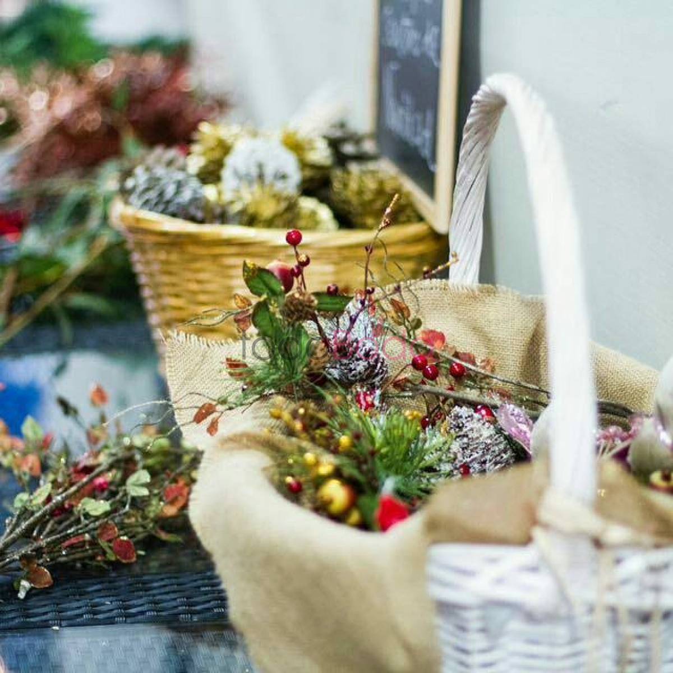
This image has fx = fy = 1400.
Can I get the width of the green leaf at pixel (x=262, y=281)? 0.02 metres
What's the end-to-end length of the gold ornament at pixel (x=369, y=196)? 0.09 metres
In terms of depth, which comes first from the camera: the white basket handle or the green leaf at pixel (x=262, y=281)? the white basket handle
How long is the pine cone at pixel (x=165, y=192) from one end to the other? 0.09 metres
